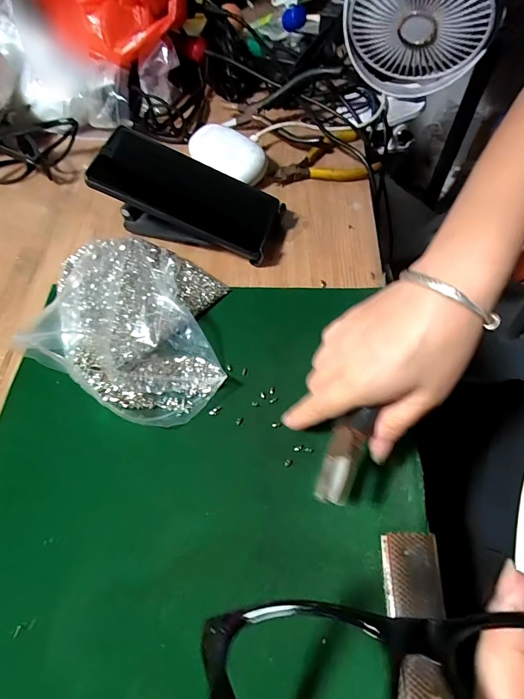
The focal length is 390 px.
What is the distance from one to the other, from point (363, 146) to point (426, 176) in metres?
1.052

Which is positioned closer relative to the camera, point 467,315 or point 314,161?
point 467,315

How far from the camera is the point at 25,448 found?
291mm

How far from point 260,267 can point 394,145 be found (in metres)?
0.278

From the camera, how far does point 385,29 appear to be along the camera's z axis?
1.396 feet

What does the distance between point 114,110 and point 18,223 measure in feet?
0.585

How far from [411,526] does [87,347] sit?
27.2 centimetres

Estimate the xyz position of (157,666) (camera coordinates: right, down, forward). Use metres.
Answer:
(-0.059, 0.179, 0.219)

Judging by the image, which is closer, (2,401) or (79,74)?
(2,401)

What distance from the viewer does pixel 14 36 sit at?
47.4cm

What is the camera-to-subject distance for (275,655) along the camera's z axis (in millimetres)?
223

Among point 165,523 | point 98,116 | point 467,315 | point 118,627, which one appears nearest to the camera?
point 467,315

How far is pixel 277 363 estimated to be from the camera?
317 mm

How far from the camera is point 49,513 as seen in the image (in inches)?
10.52

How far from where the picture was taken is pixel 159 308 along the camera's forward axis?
324 millimetres

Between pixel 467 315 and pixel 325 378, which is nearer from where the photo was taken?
pixel 467 315

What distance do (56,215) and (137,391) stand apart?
0.248 meters

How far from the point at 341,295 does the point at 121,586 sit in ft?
0.903

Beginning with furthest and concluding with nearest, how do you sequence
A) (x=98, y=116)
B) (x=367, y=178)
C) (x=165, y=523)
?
(x=98, y=116), (x=367, y=178), (x=165, y=523)

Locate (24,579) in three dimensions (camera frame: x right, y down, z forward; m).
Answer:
(-0.152, 0.147, 0.248)

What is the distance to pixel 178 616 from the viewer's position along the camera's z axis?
0.770 feet

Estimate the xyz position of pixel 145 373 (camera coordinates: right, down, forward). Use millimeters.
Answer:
(-93, 20, 309)

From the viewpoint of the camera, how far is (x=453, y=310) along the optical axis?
201mm
